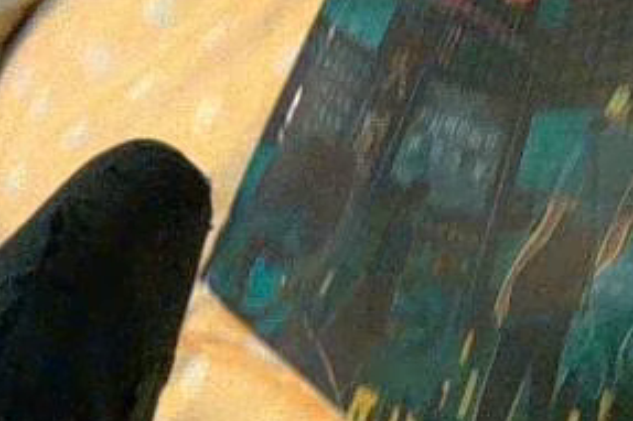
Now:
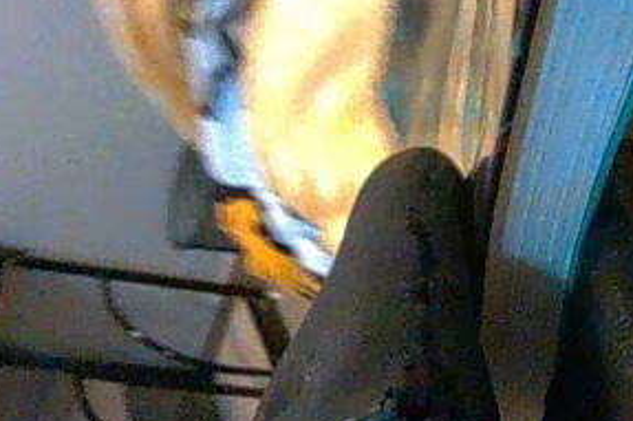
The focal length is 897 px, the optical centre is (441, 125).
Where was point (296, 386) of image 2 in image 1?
on the gripper
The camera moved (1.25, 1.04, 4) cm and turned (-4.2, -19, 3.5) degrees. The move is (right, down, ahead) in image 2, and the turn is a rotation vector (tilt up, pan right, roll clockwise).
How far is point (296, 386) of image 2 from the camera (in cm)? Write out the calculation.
Same point in image 1: it moves with the camera, so can't triangulate
Estimated depth ≈ 6.5 cm
